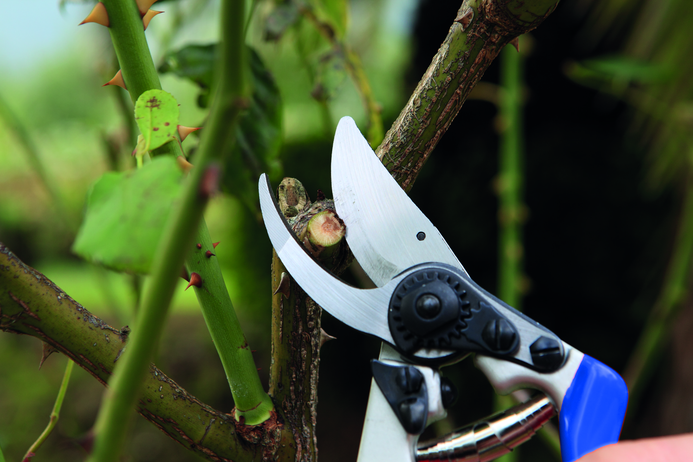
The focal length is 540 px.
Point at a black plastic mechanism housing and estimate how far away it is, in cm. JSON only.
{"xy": [447, 316], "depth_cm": 17.6}
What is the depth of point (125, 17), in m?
0.163
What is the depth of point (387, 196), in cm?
18.6
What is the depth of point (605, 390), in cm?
18.1
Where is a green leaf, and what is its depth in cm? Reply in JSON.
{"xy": [249, 123], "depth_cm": 24.5}
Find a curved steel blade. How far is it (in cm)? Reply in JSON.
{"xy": [321, 280], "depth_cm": 17.7}
